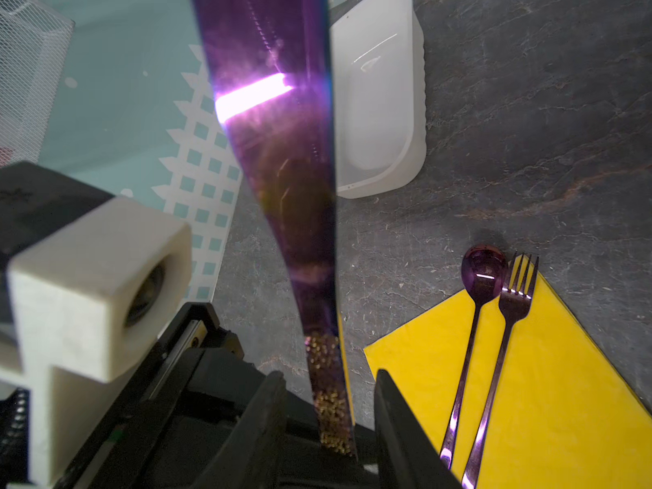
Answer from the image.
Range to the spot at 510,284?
About 25.2cm.
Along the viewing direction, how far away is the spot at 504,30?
28.9cm from the camera.
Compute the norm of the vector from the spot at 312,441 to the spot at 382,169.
The distance is about 32.4cm.
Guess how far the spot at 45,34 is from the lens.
I'd estimate 39.9cm.
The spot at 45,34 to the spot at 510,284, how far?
It comes to 68.7cm.
